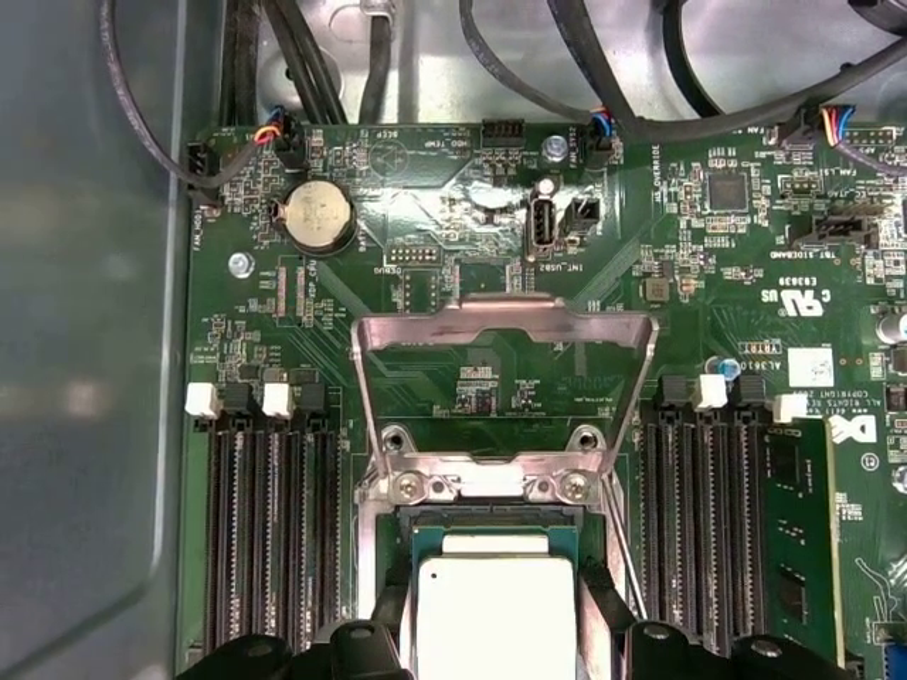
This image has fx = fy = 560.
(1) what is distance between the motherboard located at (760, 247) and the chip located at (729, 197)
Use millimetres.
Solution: It's about 18 millimetres.
